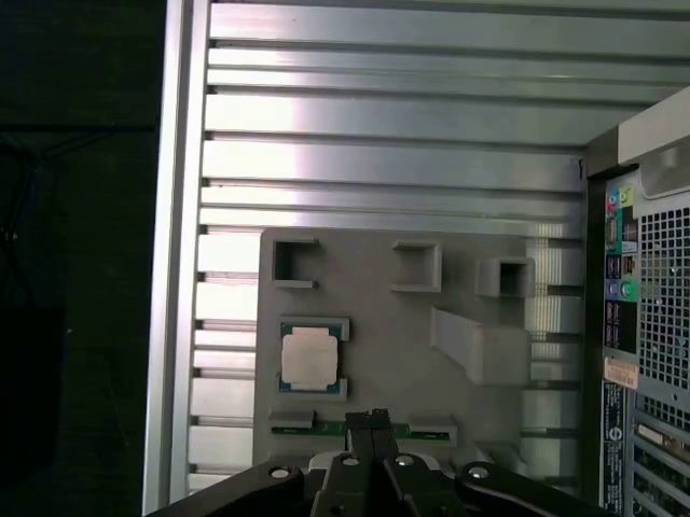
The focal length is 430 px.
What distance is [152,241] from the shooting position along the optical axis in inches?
47.04

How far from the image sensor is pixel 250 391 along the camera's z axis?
35.3 cm

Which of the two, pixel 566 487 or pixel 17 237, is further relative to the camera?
pixel 17 237

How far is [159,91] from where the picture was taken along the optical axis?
1.21 m

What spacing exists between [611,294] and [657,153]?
0.11 meters

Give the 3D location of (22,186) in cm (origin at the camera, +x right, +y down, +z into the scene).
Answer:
(-86.5, -20.5, 114.0)

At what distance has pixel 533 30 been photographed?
361 mm

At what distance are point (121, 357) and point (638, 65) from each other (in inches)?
50.10

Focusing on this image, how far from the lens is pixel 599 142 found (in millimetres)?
325

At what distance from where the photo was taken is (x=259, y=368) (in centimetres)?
34.7

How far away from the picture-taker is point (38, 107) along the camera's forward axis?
3.941 feet

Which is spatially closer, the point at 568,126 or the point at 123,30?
the point at 568,126

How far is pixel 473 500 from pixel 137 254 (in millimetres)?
1252

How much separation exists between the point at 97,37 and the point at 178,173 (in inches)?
45.76

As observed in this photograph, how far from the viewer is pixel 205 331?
35.7 cm

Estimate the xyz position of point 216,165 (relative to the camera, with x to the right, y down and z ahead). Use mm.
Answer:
(-107, -82, 360)

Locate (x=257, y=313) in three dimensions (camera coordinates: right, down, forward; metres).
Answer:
(-0.071, 0.042, 0.355)

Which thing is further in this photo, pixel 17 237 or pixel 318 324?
pixel 17 237

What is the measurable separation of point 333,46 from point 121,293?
41.87 inches

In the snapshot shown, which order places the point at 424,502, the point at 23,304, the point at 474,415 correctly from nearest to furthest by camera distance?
the point at 424,502, the point at 474,415, the point at 23,304

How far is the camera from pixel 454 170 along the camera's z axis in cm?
35.9

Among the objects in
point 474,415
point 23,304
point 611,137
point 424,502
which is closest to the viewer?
point 424,502

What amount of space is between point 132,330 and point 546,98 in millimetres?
1170
